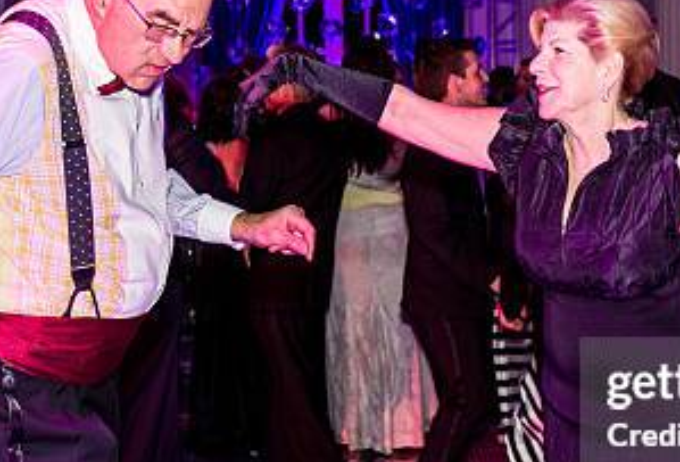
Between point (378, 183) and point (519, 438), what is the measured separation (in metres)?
1.30

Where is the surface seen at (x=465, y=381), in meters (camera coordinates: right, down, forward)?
(0.40, 0.48, 4.39)

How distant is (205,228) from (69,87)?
54 cm

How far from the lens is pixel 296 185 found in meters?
5.00

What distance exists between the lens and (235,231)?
256cm

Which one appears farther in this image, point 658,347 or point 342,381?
point 342,381

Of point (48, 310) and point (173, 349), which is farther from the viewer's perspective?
point (173, 349)

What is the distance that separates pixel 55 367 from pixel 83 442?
0.13 m

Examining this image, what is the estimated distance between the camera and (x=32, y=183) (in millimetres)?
2066

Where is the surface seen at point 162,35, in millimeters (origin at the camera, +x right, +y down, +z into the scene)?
(-261, -289, 2089)

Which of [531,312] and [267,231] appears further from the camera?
[531,312]

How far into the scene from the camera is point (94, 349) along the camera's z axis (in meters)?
2.15

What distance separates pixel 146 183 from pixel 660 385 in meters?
1.04

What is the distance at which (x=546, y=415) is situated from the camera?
9.01ft

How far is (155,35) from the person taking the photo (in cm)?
208

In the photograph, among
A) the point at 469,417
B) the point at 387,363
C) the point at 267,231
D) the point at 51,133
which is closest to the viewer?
the point at 51,133

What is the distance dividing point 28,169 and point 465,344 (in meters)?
2.56

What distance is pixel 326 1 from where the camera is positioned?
43.0ft

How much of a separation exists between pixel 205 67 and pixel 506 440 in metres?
8.70

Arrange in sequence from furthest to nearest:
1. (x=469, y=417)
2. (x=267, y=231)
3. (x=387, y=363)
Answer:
(x=387, y=363) → (x=469, y=417) → (x=267, y=231)

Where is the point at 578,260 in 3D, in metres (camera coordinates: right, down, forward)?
(0.45, 0.06, 2.58)

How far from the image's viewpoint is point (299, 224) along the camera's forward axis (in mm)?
2507

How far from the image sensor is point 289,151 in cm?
499
